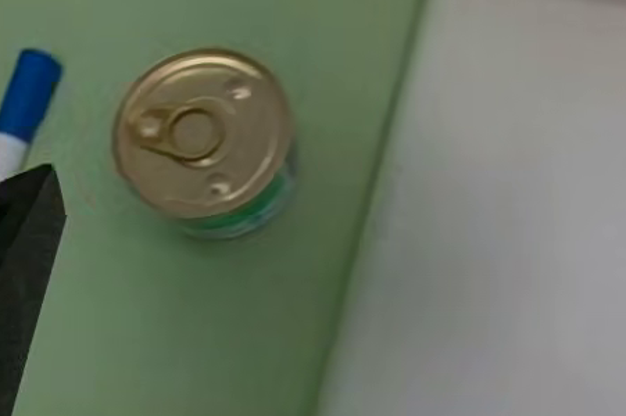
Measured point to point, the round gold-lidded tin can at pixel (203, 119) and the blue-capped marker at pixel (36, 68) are 3 in apart.
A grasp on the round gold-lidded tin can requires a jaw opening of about 3 in.
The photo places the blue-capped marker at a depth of 14 in.
